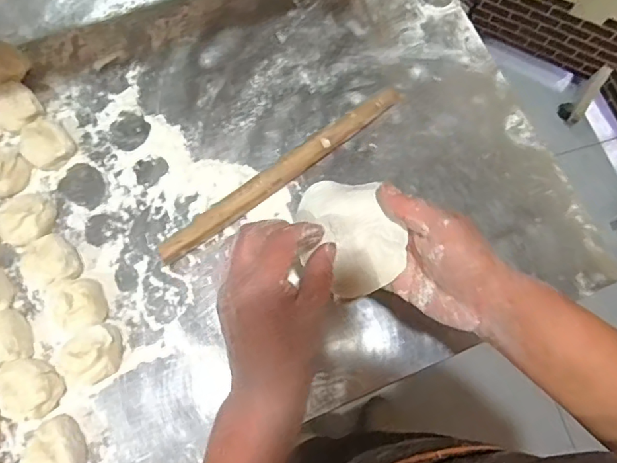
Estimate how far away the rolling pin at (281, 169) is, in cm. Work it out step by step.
Edge pixels: (159, 258), (397, 93)
Actual size: about 31.5 cm
Apparent size = sqrt((397 - 159)^2 + (258 - 93)^2) = 290 px
Focal length: about 510 px
Distance from the camera = focal length * actual size / apparent size = 510 * 31.5 / 290 = 55.4 cm
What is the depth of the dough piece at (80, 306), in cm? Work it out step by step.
Edge pixels: (46, 306), (108, 306)
Actual size: about 6.0 cm
Apparent size = 108 - 46 = 62 px
Distance from the camera = focal length * actual size / apparent size = 510 * 6.0 / 62 = 49.4 cm
